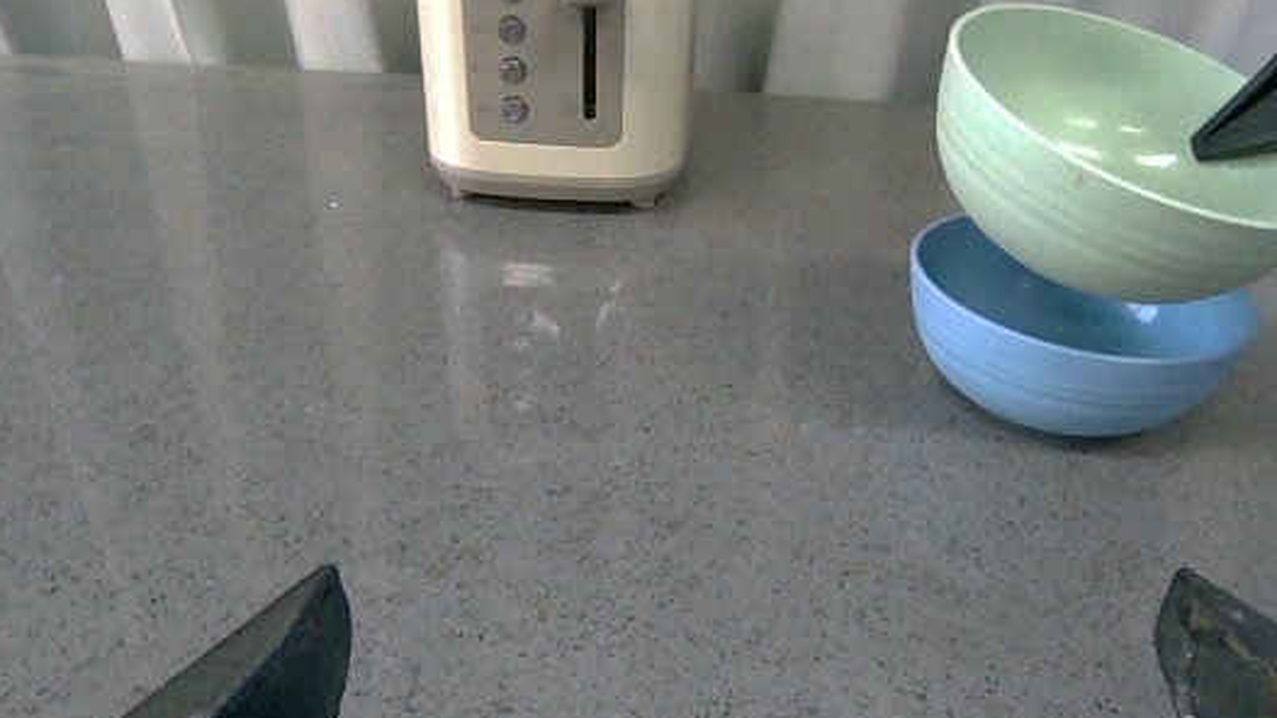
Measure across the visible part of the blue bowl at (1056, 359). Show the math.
Real size: about 11.3 cm
Edge pixels: (913, 300), (1222, 381)
Apparent size = sqrt((1222 - 913)^2 + (381 - 300)^2) = 319 px
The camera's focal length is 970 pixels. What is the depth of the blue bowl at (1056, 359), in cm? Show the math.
Distance from the camera = focal length * real size / apparent size = 970 * 11.3 / 319 = 34.4 cm
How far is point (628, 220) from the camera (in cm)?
56.3
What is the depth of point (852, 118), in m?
0.753
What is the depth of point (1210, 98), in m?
0.382
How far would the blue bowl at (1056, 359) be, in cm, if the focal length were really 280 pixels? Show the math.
Distance from the camera = focal length * real size / apparent size = 280 * 11.3 / 319 = 9.9 cm
